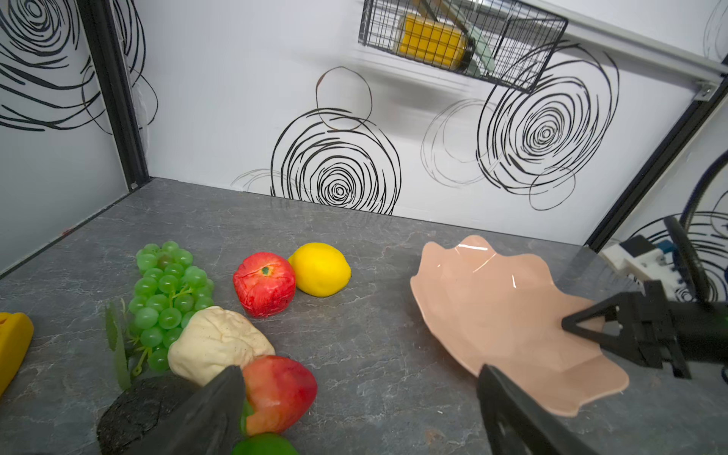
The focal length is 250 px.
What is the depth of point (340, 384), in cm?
27.2
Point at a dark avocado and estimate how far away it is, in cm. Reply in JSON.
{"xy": [134, 410], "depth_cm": 17.5}
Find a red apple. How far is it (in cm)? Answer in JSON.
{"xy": [264, 283], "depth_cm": 27.8}
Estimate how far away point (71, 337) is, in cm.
25.2
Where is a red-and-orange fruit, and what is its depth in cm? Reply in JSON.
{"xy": [280, 389], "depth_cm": 21.1}
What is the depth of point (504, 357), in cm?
32.0
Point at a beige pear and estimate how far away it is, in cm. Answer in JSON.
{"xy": [216, 346], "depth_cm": 21.6}
